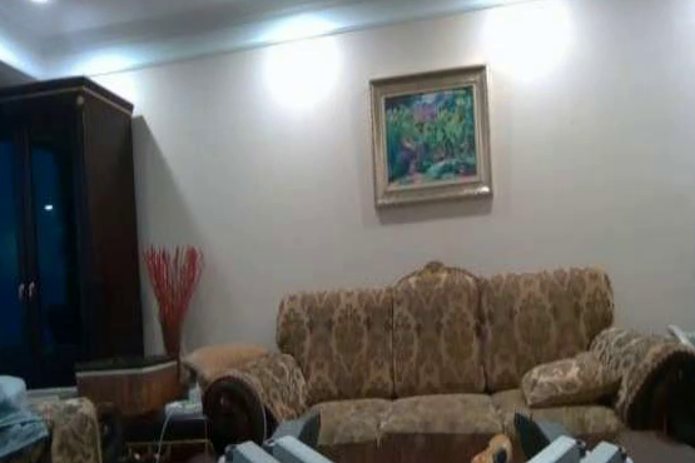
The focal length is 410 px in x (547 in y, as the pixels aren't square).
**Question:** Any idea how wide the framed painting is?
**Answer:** 0.78 m

